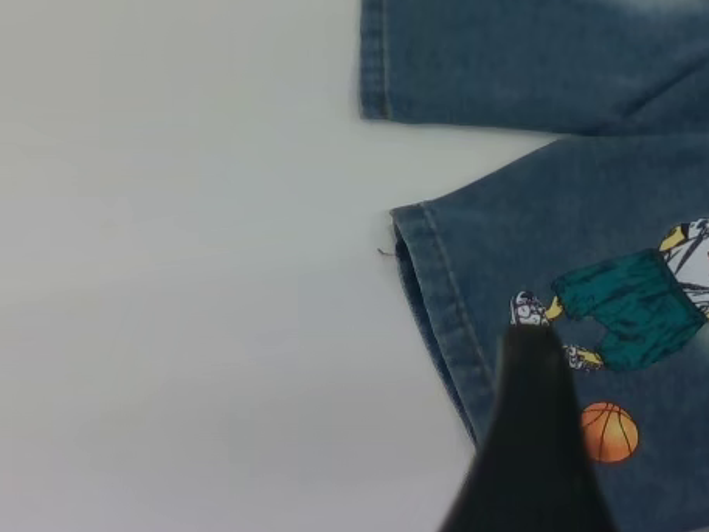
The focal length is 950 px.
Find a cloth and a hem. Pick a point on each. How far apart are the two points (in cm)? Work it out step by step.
Cloth: pixel (695, 25), depth ≈ 59.3 cm
Hem: pixel (436, 304), depth ≈ 47.6 cm
Gap across the image ≈ 22.9 cm
Depth gap = 59.3 - 47.6 = 11.7 cm
Distance = √(gap across the image² + depth gap²) = √(22.9² + 11.7²) = 25.7 cm
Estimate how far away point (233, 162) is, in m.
0.535
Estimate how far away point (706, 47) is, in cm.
57.9
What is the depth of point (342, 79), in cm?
57.2
